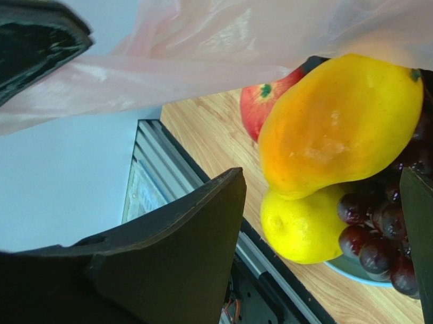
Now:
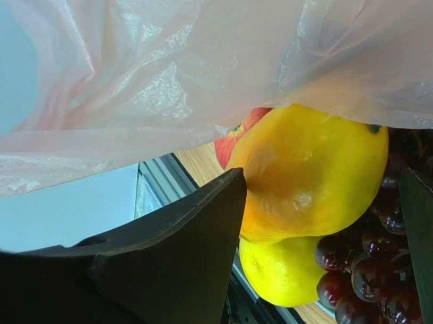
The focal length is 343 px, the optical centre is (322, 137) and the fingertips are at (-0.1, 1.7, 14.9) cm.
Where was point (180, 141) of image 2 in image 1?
[248, 77]
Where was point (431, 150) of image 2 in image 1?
out of view
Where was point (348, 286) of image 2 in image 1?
[368, 235]
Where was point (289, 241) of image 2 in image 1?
[316, 196]
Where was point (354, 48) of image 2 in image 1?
[397, 9]
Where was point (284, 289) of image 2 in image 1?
[306, 243]
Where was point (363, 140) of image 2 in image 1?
[406, 84]
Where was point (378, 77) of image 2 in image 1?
[417, 32]
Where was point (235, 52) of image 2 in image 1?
[299, 5]
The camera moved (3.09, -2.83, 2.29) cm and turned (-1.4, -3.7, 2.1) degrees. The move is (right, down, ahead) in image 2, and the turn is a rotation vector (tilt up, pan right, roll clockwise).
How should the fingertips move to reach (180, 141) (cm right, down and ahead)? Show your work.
Same point in image 1: (248, 77)
Lens distortion: small
Corrected for the turn = (248, 77) rotated by (1.4, 3.7, -2.1) degrees = (268, 71)
Disparity in x = 268 − 180 = 88 px
Pixels from centre = 268 − 322 = -54 px
Depth = (focal length × move right − pixels from centre × move ahead) ÷ disparity = (343 × 3.09 − (-54) × 2.29) ÷ 88 = (1059.87 − (-123.66)) ÷ 88 = 1183.53 ÷ 88 = 13.4 cm
Right of the camera = (x − centre x) × depth ÷ focal length = (180 − 322) × 13.4 ÷ 343 = -5.5 cm
Down from the camera = (y − centre y) × depth ÷ focal length = (141 − 137) × 13.4 ÷ 343 = 0.2 cm
Offset = (right, down, depth) − fingertips = (-5.5, 0.2, 13.4) − (-0.1, 1.7, 14.9) = (-5.4, -1.5, -1.5) cm
Would closing now pinch that exact spot? no
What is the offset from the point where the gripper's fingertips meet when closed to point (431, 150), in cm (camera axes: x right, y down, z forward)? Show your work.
Same point in image 1: out of view, so can't triangulate
Depth ≈ 16.3 cm
Right of the camera = (x − centre x) × depth ÷ focal length = (431 − 322) × 16.3 ÷ 343 = 5.2 cm
Down from the camera = (y − centre y) × depth ÷ focal length = (150 − 137) × 16.3 ÷ 343 = 0.6 cm
Offset = (right, down, depth) − fingertips = (5.2, 0.6, 16.3) − (-0.1, 1.7, 14.9) = (5.3, -1.1, 1.4) cm
Would closing now pinch that exact spot? no
